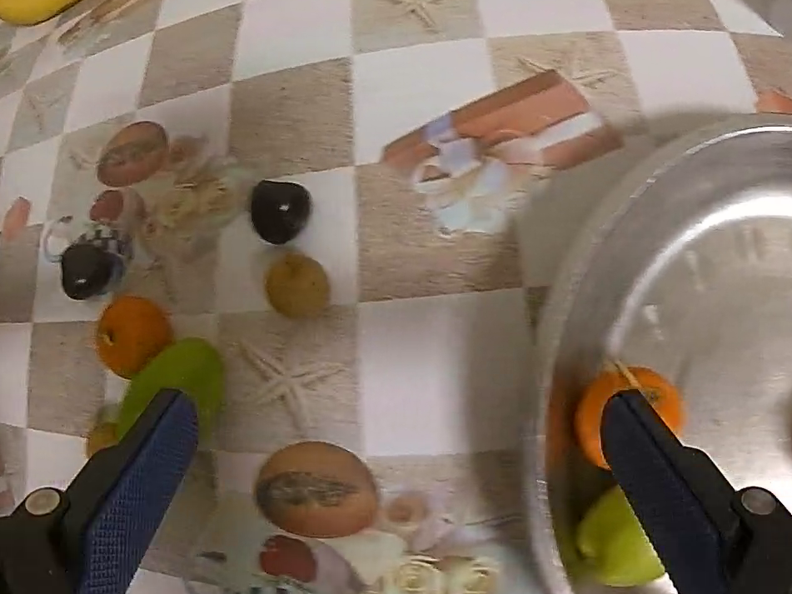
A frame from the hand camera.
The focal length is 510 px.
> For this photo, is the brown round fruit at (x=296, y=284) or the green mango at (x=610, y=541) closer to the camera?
the green mango
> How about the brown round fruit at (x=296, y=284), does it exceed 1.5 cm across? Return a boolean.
true
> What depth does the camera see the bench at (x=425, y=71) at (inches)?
9 in
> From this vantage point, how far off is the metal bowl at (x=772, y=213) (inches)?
7 in
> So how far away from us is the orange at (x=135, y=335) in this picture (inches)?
8 in
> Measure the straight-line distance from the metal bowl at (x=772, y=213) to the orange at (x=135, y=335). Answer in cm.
28 cm
